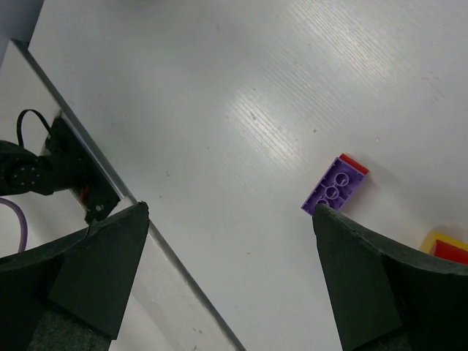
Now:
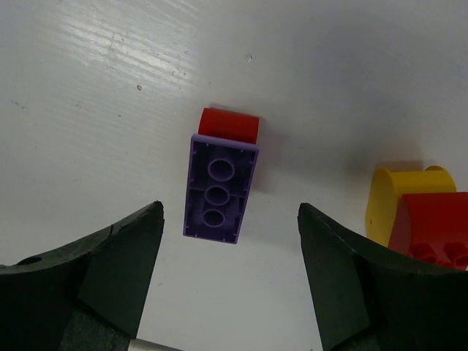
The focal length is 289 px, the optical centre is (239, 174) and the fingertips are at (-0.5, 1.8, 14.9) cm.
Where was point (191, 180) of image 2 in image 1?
[324, 178]
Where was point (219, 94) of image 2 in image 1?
[353, 150]
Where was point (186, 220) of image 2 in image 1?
[308, 199]
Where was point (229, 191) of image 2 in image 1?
[339, 193]
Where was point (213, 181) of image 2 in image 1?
[334, 184]
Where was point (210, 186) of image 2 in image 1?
[330, 186]
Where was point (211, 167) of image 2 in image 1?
[337, 176]
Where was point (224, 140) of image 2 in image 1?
[350, 165]
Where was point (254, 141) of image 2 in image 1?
[365, 173]
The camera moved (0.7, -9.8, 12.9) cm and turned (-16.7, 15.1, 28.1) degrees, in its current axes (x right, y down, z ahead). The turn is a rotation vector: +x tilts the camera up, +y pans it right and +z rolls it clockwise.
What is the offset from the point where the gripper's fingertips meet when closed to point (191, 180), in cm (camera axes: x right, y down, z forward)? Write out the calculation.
Match in image 1: (324, 178)
Lens distortion: small
With the camera's turn undone = (324, 178) rotated by (16.7, -15.1, -28.1) degrees = (221, 73)
Parallax in y = 73 − 180 = -107 px
Pixels from centre = 73 − 174 = -101 px
Depth = (focal length × move down − pixels from centre × move ahead) ÷ parallax = (289 × (-9.8) − (-101) × 12.9) ÷ (-107) = (-2832.2 − (-1302.9)) ÷ (-107) = -1529.3 ÷ (-107) = 14.3 cm
Right of the camera = (x − centre x) × depth ÷ focal length = (191 − 239) × 14.3 ÷ 289 = -2.4 cm
Down from the camera = (y − centre y) × depth ÷ focal length = (180 − 174) × 14.3 ÷ 289 = 0.3 cm
Offset = (right, down, depth) − fingertips = (-2.4, 0.3, 14.3) − (-0.5, 1.8, 14.9) = (-1.9, -1.5, -0.6) cm
Between the fingers? maybe
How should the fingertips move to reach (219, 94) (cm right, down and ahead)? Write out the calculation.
Match in image 1: (353, 150)
Lens distortion: small
With the camera's turn undone = (353, 150) rotated by (16.7, -15.1, -28.1) degrees = (234, 32)
Parallax in y = 32 − 94 = -62 px
Pixels from centre = 32 − 174 = -142 px
Depth = (focal length × move down − pixels from centre × move ahead) ÷ parallax = (289 × (-9.8) − (-142) × 12.9) ÷ (-62) = (-2832.2 − (-1831.8)) ÷ (-62) = -1000.4 ÷ (-62) = 16.1 cm
Right of the camera = (x − centre x) × depth ÷ focal length = (219 − 239) × 16.1 ÷ 289 = -1.1 cm
Down from the camera = (y − centre y) × depth ÷ focal length = (94 − 174) × 16.1 ÷ 289 = -4.5 cm
Offset = (right, down, depth) − fingertips = (-1.1, -4.5, 16.1) − (-0.5, 1.8, 14.9) = (-0.6, -6.3, 1.2) cm
Between the fingers? no
